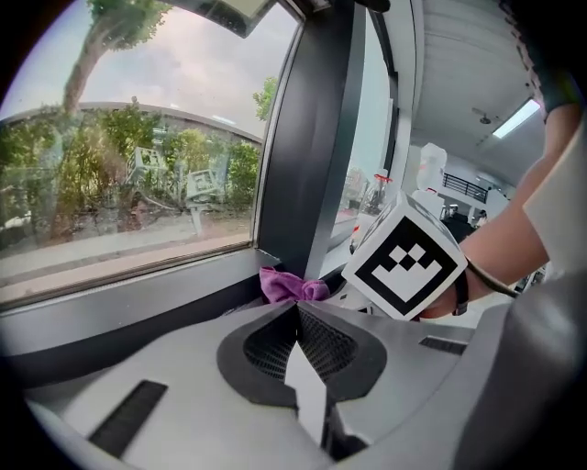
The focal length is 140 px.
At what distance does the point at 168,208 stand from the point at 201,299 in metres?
0.125

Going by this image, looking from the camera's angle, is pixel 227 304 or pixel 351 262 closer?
pixel 351 262

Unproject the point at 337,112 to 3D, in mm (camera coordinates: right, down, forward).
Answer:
(57, -159, 143)

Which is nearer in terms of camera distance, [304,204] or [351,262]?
[351,262]

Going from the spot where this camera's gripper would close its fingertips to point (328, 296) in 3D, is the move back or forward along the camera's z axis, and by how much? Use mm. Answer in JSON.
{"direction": "forward", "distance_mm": 53}

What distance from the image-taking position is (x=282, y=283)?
0.559 ft

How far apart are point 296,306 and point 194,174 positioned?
204 mm

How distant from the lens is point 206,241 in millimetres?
203

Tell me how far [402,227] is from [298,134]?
0.626 ft

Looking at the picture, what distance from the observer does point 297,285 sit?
0.574 feet

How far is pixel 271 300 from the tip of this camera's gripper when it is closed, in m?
0.081

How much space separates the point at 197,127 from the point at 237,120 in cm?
6.4

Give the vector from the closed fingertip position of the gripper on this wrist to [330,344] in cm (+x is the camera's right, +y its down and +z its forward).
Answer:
(1.3, 1.0, -4.4)

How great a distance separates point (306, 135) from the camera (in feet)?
0.568

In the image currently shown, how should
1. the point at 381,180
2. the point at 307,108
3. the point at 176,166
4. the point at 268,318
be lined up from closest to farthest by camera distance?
the point at 268,318 → the point at 176,166 → the point at 307,108 → the point at 381,180

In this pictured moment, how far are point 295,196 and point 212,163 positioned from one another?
0.437 ft

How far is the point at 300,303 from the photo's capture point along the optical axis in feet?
0.322

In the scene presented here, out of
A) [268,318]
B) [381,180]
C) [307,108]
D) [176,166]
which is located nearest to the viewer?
[268,318]

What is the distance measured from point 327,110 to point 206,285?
0.273 meters

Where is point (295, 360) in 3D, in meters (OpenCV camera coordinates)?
(0.001, 0.146, 0.127)

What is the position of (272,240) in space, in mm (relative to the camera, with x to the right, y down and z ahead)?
(-38, 11, 237)

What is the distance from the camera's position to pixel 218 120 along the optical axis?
6.02 inches

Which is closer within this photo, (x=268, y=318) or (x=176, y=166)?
(x=268, y=318)

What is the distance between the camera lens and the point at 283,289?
0.171 m

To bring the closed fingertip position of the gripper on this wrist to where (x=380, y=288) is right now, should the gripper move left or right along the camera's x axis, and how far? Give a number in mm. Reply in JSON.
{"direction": "right", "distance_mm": 50}

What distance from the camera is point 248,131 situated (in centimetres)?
19.4

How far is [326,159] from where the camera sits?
0.537 ft
